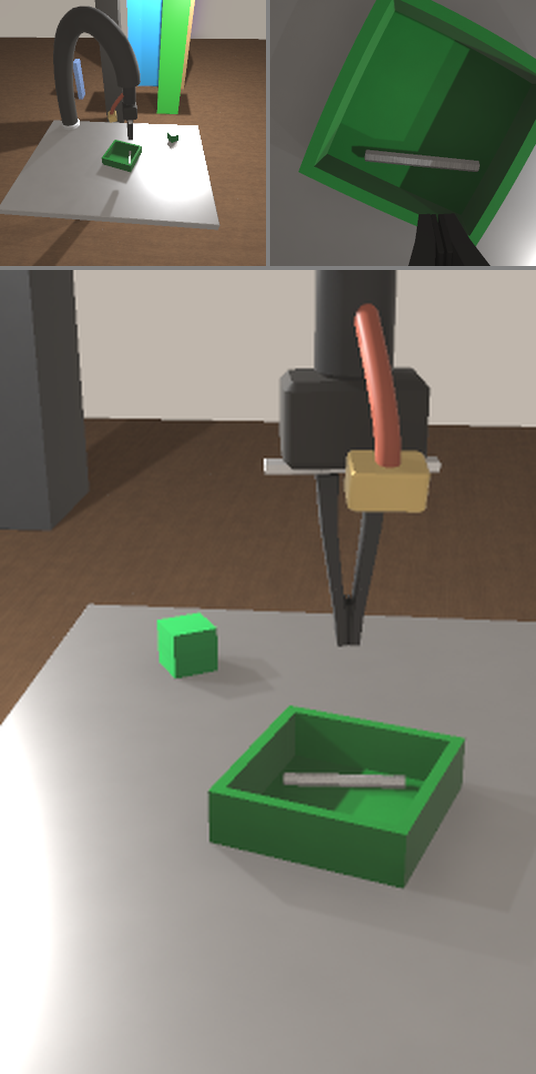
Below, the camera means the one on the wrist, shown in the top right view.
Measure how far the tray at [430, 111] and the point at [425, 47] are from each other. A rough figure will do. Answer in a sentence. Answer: Between the tray at [430, 111] and the point at [425, 47], the distance is 4 cm.
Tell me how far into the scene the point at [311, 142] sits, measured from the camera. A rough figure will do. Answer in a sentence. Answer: The point at [311, 142] sits 18 cm from the camera.
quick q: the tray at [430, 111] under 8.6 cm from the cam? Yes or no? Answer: No
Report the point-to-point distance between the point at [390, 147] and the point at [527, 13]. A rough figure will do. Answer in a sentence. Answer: The Euclidean distance from the point at [390, 147] to the point at [527, 13] measures 14 cm.
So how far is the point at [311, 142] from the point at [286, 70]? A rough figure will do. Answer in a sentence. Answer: Between the point at [311, 142] and the point at [286, 70], the distance is 7 cm.
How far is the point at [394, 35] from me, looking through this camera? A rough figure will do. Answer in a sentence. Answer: The camera is separated from the point at [394, 35] by 20 cm.
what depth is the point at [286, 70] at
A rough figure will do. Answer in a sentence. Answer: The point at [286, 70] has a depth from the camera of 21 cm.
